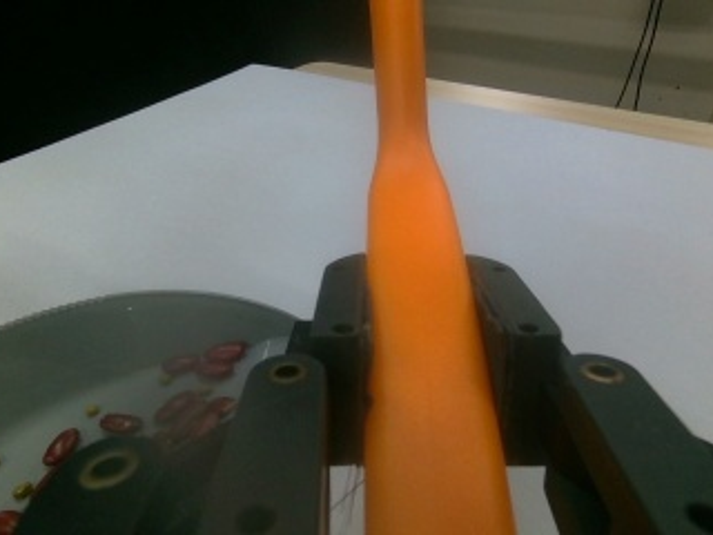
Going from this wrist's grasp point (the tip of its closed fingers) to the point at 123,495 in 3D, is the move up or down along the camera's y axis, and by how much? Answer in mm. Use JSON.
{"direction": "down", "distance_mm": 19}

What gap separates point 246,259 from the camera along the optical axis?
26.7 cm

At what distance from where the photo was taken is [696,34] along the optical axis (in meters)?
1.106

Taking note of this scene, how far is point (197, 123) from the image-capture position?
1.418 ft

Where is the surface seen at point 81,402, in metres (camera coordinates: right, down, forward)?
(-0.107, 0.053, 0.192)

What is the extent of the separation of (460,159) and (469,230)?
88 mm

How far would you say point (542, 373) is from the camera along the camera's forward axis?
0.249 feet

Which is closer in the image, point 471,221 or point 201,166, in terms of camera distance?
point 471,221

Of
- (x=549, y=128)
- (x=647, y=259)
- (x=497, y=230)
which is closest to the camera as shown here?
(x=647, y=259)

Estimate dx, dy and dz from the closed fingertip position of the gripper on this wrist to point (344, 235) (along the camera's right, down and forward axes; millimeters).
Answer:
(-19, -25, 165)

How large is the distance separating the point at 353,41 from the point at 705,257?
1134mm

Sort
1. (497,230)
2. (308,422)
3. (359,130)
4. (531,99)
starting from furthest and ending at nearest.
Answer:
(531,99)
(359,130)
(497,230)
(308,422)

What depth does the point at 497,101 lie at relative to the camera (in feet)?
1.538

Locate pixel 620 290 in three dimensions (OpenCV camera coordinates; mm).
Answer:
(123, 11, 221)

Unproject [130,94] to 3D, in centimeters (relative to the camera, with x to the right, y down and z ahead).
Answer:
(-35.9, -27.5, 77.7)

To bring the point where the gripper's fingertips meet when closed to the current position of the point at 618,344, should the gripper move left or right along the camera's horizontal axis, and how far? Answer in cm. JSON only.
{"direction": "right", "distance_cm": 9.6}

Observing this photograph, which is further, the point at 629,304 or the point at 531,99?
the point at 531,99

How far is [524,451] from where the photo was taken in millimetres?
79

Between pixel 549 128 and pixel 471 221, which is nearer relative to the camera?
pixel 471 221

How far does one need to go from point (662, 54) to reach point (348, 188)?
123.1 cm

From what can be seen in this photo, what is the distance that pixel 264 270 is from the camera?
0.258 m

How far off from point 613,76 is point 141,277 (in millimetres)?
1351

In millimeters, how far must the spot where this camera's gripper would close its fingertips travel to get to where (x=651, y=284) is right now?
169

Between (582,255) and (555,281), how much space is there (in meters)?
0.028

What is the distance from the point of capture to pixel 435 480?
0.227 feet

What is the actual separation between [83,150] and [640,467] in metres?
0.452

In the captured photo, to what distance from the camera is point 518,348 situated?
7.5 cm
